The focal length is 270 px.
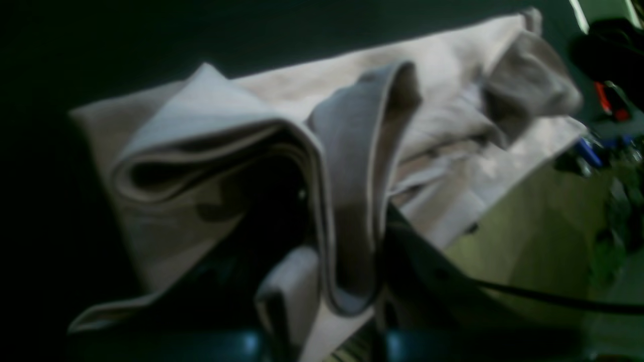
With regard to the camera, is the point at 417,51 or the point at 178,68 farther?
the point at 417,51

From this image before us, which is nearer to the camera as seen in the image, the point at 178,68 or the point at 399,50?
the point at 178,68

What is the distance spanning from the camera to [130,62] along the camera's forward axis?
15.8cm

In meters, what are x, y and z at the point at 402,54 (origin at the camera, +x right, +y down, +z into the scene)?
(0.070, -0.121, 0.256)

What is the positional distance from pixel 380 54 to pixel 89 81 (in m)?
0.210

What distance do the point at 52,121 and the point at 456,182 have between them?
302 mm

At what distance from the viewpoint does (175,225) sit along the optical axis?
14.4 cm

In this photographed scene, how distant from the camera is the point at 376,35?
243mm

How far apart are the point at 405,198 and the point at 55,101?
0.785 ft

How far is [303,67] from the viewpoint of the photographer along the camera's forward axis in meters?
0.208

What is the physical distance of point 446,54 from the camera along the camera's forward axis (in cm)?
28.1

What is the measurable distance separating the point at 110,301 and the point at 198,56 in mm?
152

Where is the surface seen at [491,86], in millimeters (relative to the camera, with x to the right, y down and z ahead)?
(173, -102, 286)

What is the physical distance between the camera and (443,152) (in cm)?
26.5

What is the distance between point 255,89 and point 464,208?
0.225 metres

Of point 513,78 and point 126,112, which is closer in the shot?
point 126,112

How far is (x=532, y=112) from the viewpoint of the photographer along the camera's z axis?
275mm

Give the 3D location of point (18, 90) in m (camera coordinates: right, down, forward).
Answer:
(-0.157, -0.047, 0.135)

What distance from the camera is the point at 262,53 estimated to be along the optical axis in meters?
0.195

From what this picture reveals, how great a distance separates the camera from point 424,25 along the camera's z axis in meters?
0.273

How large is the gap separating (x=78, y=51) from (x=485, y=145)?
0.340 meters
